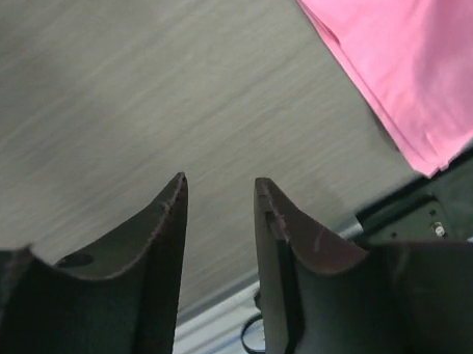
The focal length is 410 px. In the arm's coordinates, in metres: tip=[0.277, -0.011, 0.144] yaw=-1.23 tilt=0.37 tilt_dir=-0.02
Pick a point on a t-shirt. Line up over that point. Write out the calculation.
T-shirt: pixel (440, 7)
Where the gripper would land: (197, 59)
Error right in the picture ≈ 0.158 m
Error up in the picture ≈ 0.030 m
Picture right, in the arm's axes = (cos(yaw), sin(yaw)) = (cos(-1.23), sin(-1.23)) = (0.334, -0.942)
Picture up, in the arm's axes = (-sin(yaw), cos(yaw)) = (0.942, 0.334)
Move = error right × picture right + error up × picture up = 0.158 × (0.334, -0.942) + 0.030 × (0.942, 0.334) = (0.081, -0.139) m
New position = tip + move = (0.277, -0.011) + (0.081, -0.139) = (0.358, -0.150) m
Distance to move = √(0.081² + (-0.139)²) = 0.161 m
Lined up already (within 0.02 m)? 0.161 ≥ 0.02, so no
